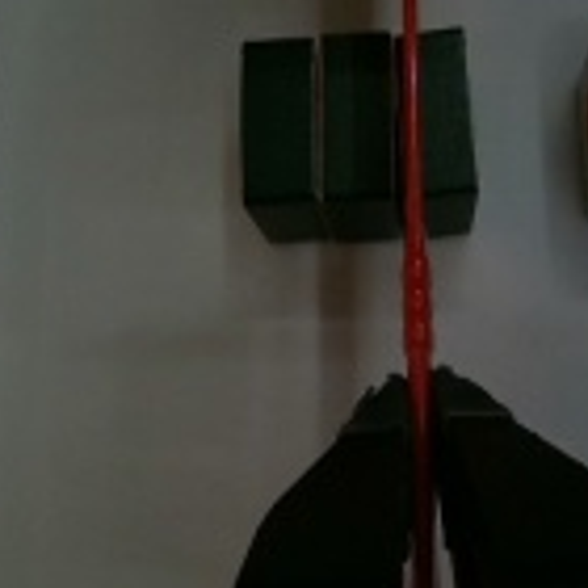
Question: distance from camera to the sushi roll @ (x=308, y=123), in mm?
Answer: Maybe 182 millimetres.

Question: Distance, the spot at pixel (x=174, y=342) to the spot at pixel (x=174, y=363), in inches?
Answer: Looks like 0.2 inches.

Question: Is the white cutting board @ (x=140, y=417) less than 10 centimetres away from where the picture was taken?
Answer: no

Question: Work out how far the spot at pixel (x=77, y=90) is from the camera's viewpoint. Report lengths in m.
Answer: Close to 0.240 metres.

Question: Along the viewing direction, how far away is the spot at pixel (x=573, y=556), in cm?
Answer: That's 7.1 centimetres.

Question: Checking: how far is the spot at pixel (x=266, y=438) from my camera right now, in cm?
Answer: It's roughly 21.0 centimetres from the lens.

